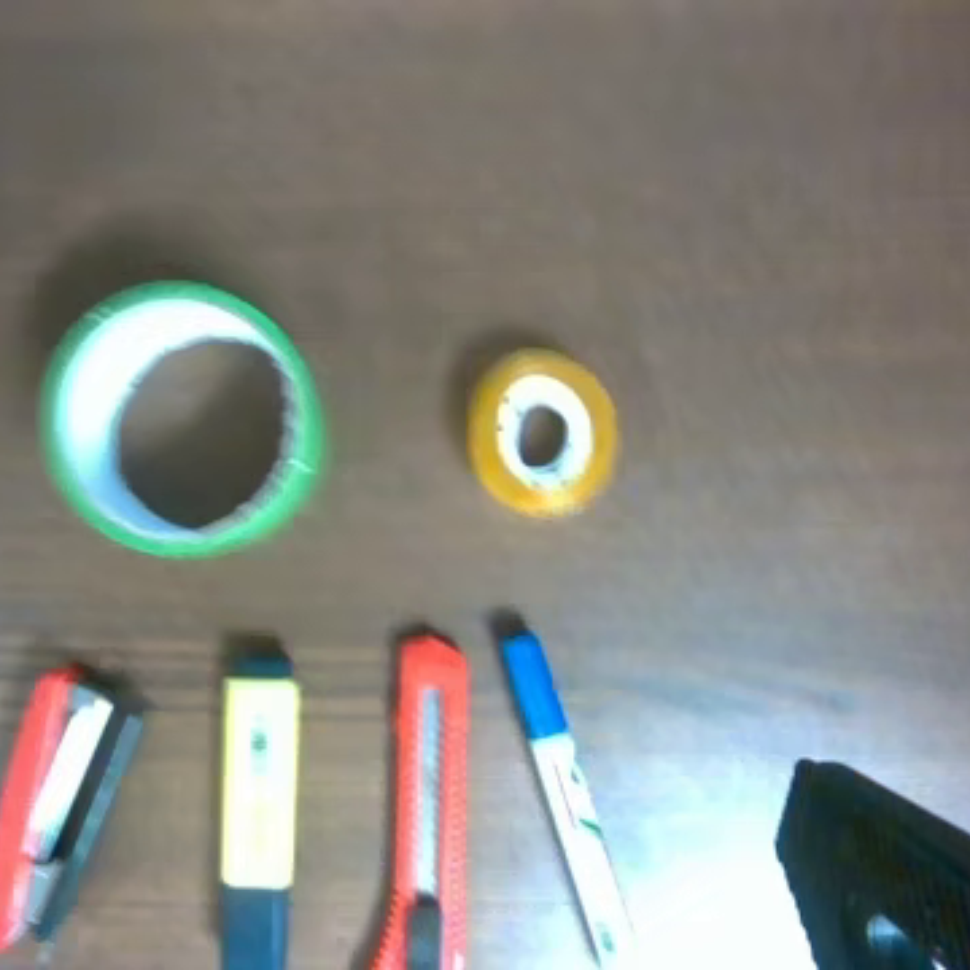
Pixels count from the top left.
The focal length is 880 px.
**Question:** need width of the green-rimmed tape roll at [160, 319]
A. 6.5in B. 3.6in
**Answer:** B

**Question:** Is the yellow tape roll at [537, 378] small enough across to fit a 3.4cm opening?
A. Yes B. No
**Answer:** B

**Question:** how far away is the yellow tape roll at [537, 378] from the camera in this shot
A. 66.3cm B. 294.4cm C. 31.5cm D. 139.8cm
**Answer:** C

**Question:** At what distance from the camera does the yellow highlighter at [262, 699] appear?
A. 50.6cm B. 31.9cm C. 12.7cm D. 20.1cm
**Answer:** B

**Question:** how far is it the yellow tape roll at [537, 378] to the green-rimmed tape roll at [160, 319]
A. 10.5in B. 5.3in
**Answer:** B

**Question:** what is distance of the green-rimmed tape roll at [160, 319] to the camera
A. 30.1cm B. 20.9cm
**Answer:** A

